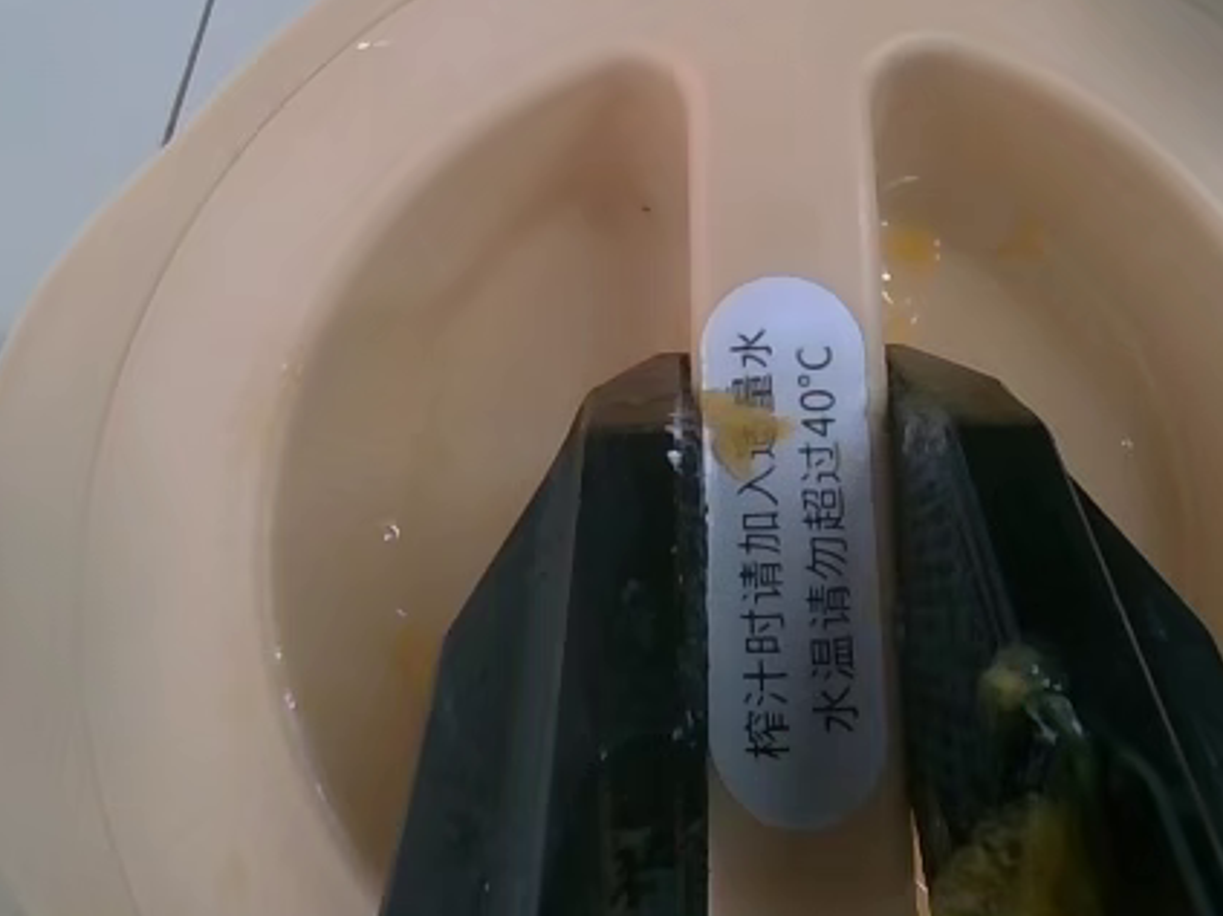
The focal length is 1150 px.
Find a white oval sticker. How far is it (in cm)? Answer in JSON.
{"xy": [793, 541], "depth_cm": 8.2}
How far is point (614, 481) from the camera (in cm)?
7.6
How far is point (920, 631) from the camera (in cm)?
7.5
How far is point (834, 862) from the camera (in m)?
0.080
